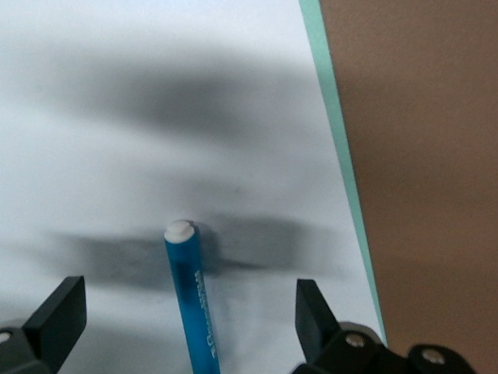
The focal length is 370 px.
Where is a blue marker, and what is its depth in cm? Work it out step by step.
Pixel: (195, 305)
Edges: (179, 303), (207, 299)
Size in pixels = sqrt((207 - 179)^2 + (303 - 299)^2) = 28 px
Physical size ≈ 1.5 cm
Distance from the camera = focal length * physical size / size in pixels = 370 * 1.5 / 28 = 19.8 cm
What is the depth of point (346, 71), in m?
0.17
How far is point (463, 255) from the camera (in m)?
0.20
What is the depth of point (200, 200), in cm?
18.5
